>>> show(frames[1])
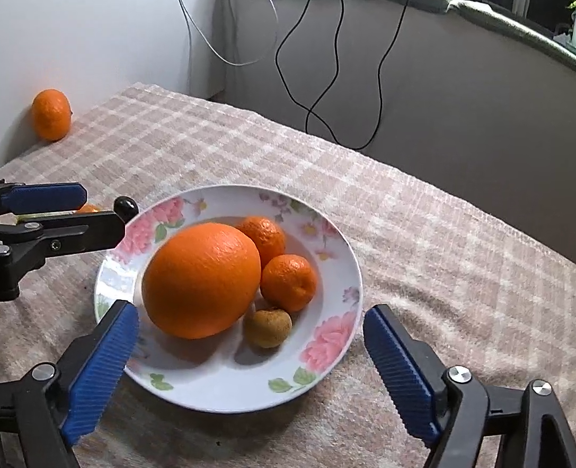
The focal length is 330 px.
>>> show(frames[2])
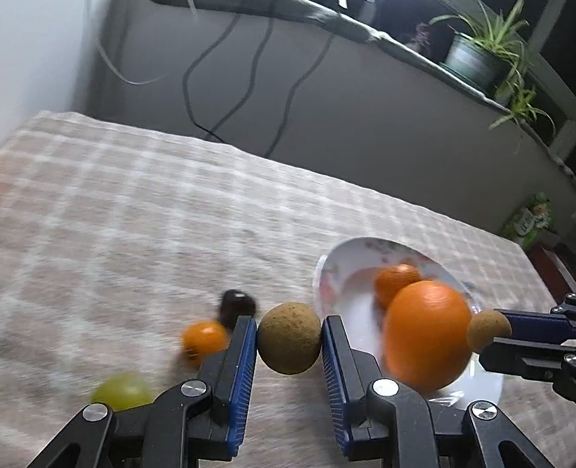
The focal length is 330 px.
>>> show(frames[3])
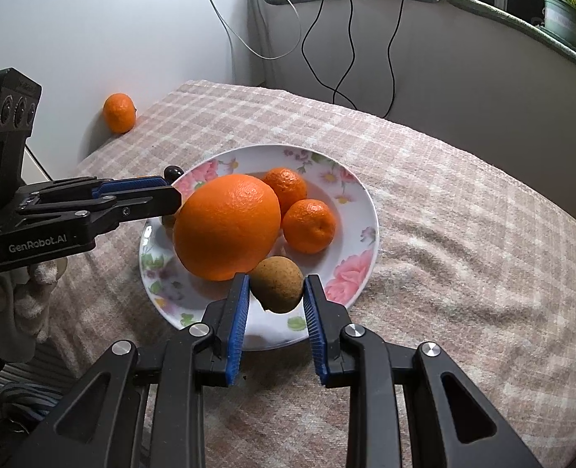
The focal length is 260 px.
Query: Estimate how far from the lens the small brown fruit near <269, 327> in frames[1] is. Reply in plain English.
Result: Close to 19.0cm.
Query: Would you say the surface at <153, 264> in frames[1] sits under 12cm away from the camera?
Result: No.
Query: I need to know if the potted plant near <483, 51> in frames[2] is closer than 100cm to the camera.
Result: Yes.
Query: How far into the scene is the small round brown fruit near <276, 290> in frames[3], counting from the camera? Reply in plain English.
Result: It's 11.2cm away.
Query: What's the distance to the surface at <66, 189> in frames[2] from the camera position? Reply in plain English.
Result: About 22.7cm.
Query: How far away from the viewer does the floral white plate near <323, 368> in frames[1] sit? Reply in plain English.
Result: Roughly 17.1cm.
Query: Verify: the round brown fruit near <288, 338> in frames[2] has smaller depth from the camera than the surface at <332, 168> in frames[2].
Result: Yes.
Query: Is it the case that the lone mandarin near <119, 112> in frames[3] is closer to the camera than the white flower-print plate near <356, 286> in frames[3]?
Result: No.
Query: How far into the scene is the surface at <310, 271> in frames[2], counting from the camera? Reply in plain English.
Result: 26.8cm from the camera.
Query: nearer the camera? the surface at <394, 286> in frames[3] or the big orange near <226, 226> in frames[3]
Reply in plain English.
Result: The big orange near <226, 226> in frames[3], by the look of it.
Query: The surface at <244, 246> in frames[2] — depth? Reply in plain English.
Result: Looks like 26.1cm.
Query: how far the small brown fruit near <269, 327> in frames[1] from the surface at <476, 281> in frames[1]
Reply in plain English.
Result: approx 19.3cm
